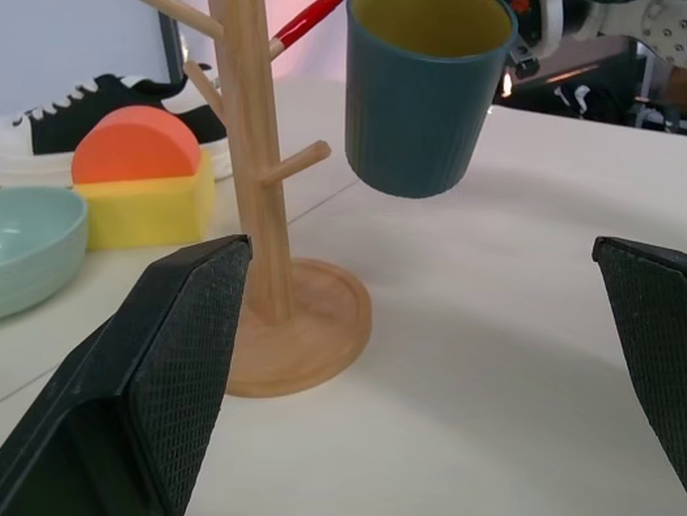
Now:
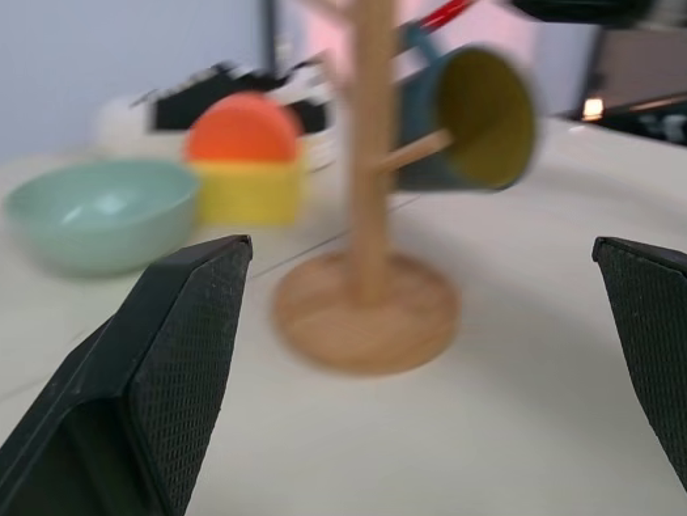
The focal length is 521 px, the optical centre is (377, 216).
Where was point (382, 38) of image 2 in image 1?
[252, 45]
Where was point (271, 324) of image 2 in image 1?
hidden
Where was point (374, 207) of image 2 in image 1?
[270, 219]
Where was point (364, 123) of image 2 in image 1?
[246, 135]
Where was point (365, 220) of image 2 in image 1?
[262, 234]
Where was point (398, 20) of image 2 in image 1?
[266, 25]
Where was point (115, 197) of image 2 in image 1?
out of view
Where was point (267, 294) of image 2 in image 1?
hidden
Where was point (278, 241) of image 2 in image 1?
hidden
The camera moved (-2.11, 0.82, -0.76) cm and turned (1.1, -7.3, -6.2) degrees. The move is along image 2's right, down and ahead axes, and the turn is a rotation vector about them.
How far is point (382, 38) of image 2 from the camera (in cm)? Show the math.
In image 1: (252, 45)
Lens distortion: small
Without the rotation = (252, 45) rotated by (-1.1, 7.3, 6.2) degrees = (339, 51)
Disparity in x = 339 − 382 = -43 px
Pixels from centre = 339 − 377 = -38 px
Depth = (focal length × move right − pixels from centre × move ahead) ÷ disparity = (521 × (-2.11) − (-38) × (-0.76)) ÷ (-43) = (-1099.31 − 28.88) ÷ (-43) = -1128.19 ÷ (-43) = 26.2 cm
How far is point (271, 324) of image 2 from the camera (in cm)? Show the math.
In image 1: hidden, so can't triangulate
Estimated depth ≈ 33.6 cm
